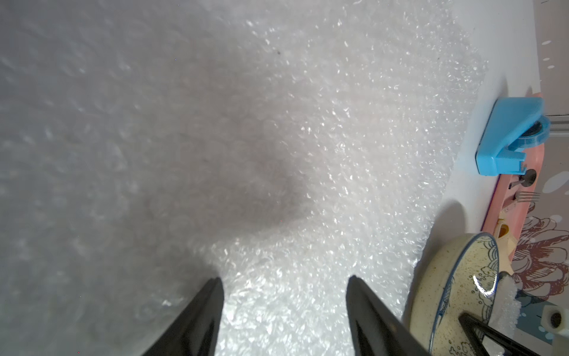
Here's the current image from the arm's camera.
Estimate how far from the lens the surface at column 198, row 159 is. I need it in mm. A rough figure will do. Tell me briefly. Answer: 76 mm or so.
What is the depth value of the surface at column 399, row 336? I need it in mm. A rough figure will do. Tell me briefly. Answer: 63 mm, roughly.
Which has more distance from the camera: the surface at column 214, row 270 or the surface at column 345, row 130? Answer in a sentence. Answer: The surface at column 345, row 130 lies farther out.
